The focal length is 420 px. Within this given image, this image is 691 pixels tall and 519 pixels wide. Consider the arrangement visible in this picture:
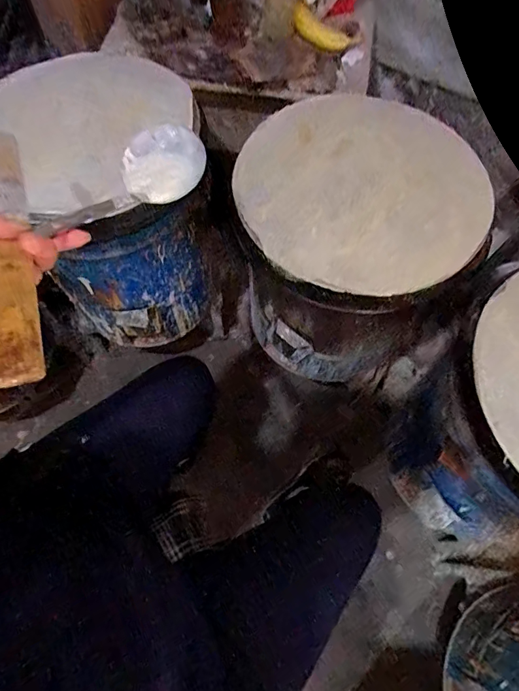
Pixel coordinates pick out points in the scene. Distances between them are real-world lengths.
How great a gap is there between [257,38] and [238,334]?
770 mm

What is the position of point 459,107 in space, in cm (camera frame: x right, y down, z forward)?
(54.6, -65.1, 115.4)

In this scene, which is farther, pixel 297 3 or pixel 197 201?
pixel 297 3

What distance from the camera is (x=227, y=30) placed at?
1.056 m

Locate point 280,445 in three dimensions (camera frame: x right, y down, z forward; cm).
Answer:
(5.9, 28.1, 118.2)

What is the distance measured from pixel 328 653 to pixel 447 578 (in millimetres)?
334

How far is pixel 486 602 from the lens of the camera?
78.8 centimetres

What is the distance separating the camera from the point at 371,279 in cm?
59.2

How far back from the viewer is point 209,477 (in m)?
1.086

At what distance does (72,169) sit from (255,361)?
29.79 inches

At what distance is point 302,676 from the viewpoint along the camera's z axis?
0.482m

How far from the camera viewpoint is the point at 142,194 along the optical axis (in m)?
0.454

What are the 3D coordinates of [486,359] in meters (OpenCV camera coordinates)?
(0.293, 0.018, 0.545)

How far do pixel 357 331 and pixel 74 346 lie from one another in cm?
86.2

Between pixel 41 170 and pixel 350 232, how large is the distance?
0.486m

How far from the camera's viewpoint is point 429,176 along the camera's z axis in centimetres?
64.6

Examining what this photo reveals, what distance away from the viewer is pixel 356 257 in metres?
0.607

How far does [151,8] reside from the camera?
1.027m

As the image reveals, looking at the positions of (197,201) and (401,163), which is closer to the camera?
(401,163)

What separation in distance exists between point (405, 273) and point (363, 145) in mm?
264

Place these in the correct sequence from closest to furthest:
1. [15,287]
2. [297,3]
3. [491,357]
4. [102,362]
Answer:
[15,287] < [491,357] < [297,3] < [102,362]

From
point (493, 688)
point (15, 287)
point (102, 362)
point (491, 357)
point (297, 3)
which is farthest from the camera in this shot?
point (102, 362)

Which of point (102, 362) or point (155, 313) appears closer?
point (155, 313)
